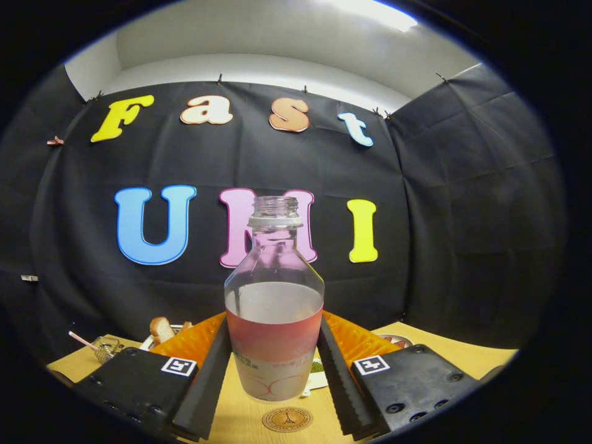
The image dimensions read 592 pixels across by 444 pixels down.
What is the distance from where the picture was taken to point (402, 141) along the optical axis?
3.496 feet

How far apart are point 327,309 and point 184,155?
85.3 centimetres

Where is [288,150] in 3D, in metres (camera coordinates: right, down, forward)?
(-0.024, -0.339, 0.783)

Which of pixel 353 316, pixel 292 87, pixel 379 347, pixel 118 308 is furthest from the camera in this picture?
pixel 292 87

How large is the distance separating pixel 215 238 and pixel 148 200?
0.918 feet

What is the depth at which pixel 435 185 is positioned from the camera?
89.0cm

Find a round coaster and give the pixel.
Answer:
(287, 419)

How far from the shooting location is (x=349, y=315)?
29.36 inches

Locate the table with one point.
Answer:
(248, 413)

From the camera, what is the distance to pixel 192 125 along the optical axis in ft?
2.112

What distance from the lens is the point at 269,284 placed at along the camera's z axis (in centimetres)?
9.9

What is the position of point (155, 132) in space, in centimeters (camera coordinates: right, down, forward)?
(-54.0, -41.7, 58.1)

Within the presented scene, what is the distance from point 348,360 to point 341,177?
2.813 feet

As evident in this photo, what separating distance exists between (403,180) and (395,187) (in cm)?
12.2

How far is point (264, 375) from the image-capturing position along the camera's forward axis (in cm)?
9.3

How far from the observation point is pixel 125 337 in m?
0.396

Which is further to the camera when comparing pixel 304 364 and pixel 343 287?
pixel 343 287

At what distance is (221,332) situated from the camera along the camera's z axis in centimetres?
10.2

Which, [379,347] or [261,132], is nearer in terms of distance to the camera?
[379,347]
